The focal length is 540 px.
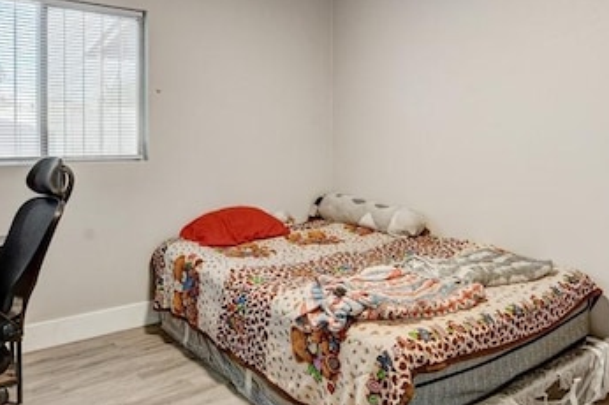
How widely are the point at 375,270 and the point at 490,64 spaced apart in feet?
5.16

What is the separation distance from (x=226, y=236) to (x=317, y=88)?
1565 millimetres

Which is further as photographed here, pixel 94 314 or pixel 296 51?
pixel 296 51

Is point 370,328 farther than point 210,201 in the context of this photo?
No

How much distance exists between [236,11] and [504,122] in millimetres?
2064

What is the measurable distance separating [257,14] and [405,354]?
294 cm

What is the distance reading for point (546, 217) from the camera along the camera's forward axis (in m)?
3.18

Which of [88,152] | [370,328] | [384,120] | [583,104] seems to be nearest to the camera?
[370,328]

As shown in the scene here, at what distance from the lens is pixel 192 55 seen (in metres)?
3.77

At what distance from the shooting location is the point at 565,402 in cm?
254

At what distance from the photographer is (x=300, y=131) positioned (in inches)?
174

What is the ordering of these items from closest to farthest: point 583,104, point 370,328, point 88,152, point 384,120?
point 370,328, point 583,104, point 88,152, point 384,120

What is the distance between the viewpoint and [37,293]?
3.33m

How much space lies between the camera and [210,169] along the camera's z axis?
3955 mm

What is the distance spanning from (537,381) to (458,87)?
1.87 meters

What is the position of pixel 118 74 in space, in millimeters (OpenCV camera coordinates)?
(-1267, -872, 3560)

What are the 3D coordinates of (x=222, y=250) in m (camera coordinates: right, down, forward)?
(-0.53, 0.30, 3.52)

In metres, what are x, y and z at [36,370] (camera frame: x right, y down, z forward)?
(-1.50, 0.92, 3.08)

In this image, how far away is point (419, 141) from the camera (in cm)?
387

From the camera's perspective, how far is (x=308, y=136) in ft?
14.7

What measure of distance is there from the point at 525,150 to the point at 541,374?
4.25 feet

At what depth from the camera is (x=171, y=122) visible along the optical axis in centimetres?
373

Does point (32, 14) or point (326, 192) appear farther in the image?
point (326, 192)
